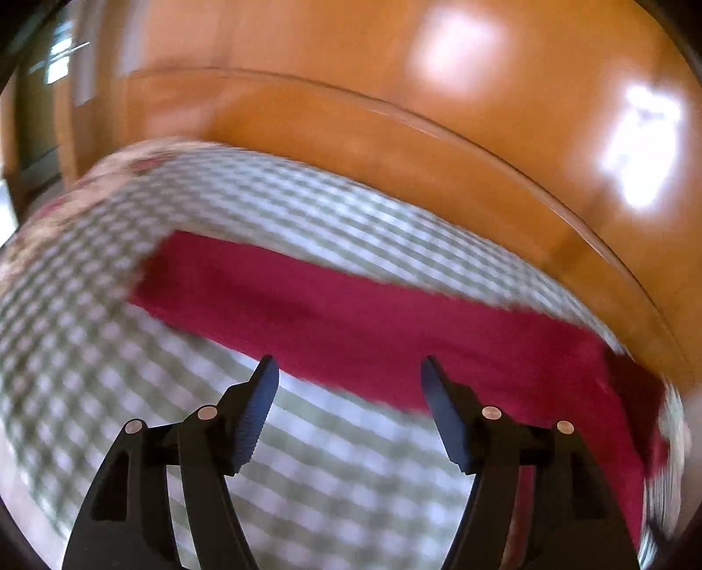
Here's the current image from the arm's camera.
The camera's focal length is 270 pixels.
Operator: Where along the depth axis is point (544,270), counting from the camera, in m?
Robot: From the viewpoint of this photo, point (544,270) is 0.441 m away.
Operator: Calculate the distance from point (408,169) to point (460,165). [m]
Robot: Point (408,169) and point (460,165) are 0.092 m apart.
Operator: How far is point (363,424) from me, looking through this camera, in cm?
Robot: Along the camera's viewing axis, point (363,424) is 17.4 cm out.
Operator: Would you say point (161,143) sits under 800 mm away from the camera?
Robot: Yep.
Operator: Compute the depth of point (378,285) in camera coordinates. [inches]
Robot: The camera sees point (378,285) at a depth of 10.4 in.
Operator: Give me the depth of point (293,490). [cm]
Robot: Seen from the camera, point (293,490) lies at a depth of 13.0 cm.
